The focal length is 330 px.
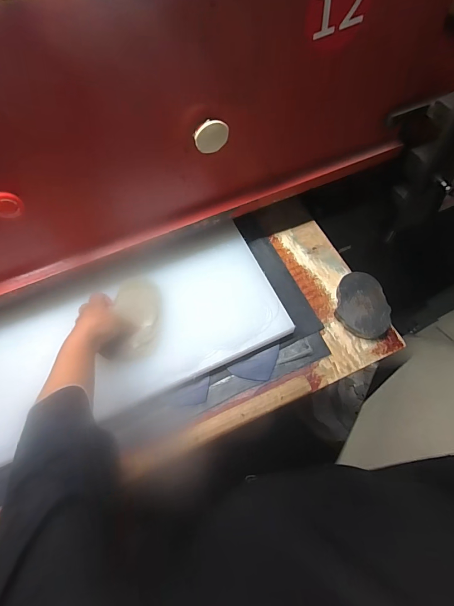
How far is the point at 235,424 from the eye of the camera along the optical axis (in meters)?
0.533

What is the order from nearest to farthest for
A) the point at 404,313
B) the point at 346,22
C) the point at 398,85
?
the point at 346,22 → the point at 398,85 → the point at 404,313

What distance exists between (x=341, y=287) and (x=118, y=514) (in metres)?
0.522

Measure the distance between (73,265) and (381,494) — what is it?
0.682m

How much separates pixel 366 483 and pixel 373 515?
4.9 cm

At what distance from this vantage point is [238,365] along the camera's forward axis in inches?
23.31

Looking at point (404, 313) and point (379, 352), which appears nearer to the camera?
point (379, 352)

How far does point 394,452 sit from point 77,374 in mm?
489

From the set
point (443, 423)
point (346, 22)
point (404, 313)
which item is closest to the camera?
point (346, 22)

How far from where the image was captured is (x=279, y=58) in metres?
0.440

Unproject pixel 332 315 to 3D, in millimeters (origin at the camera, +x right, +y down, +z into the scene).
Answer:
(205, 23, 629)

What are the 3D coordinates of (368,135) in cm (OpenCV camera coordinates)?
(26.4, -31.2, 59.5)

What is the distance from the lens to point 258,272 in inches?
24.92

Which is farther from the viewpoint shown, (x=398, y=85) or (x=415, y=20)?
(x=398, y=85)

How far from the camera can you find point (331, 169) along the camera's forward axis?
0.628m

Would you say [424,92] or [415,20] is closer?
[415,20]

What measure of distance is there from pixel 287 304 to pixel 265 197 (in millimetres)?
212

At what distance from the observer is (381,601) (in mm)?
531

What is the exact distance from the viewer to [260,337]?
57.9 cm

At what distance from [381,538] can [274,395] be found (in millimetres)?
311

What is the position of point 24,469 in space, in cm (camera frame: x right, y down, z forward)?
(-19.4, 15.9, 32.0)

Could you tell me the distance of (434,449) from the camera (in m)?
0.473

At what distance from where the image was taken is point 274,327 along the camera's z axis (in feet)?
1.913
